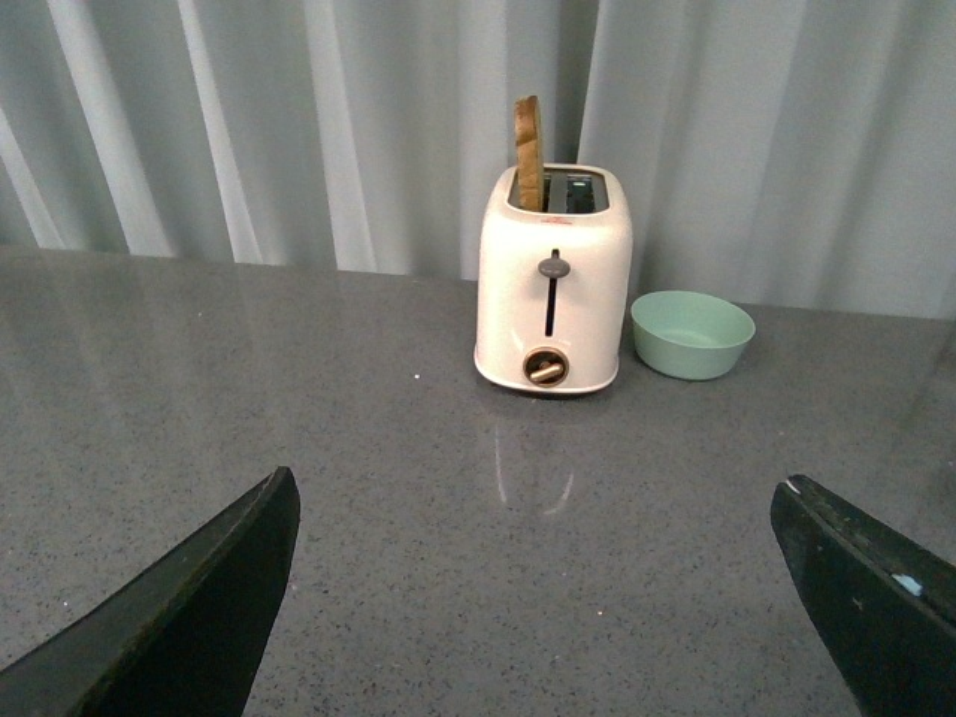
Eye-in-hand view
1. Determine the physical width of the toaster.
12.0cm
